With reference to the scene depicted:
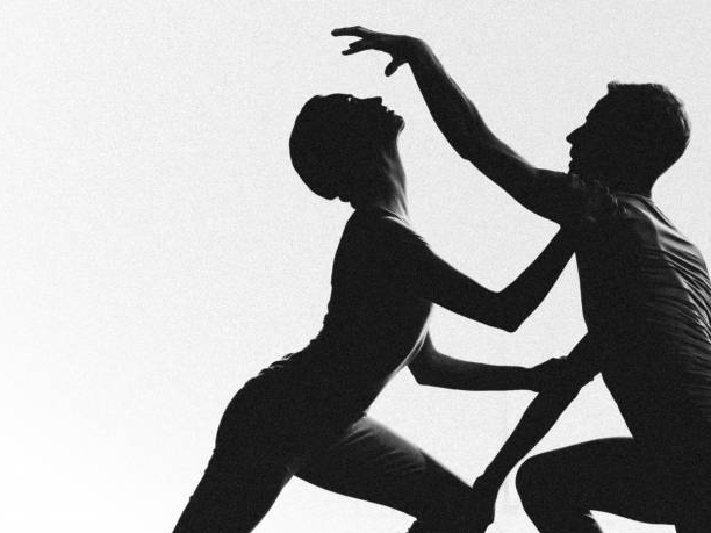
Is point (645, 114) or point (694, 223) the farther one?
point (694, 223)

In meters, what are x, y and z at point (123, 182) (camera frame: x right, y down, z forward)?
(-1.00, -0.36, 7.34)

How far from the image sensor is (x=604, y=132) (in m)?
3.82

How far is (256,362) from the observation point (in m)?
7.31

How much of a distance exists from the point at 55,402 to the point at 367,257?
12.5 feet

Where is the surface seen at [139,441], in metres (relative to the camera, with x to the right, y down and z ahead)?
(-0.94, 0.77, 7.35)

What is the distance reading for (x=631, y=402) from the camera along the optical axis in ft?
12.0

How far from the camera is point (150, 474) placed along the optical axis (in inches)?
289

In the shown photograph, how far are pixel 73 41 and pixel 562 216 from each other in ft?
13.8

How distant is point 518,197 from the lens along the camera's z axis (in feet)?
12.0

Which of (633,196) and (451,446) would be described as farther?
(451,446)

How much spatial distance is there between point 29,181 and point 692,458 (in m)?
4.45

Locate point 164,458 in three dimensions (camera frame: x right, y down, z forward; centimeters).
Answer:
(-83, 84, 734)

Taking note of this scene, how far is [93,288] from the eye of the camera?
7.33m

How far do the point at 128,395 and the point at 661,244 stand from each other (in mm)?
4024

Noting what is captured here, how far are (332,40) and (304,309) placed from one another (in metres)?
1.21

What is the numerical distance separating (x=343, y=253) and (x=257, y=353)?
346 centimetres

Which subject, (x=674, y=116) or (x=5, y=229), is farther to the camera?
(x=5, y=229)

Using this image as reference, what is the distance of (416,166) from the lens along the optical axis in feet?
24.4

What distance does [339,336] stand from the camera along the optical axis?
386 cm

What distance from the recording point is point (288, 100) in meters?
7.40
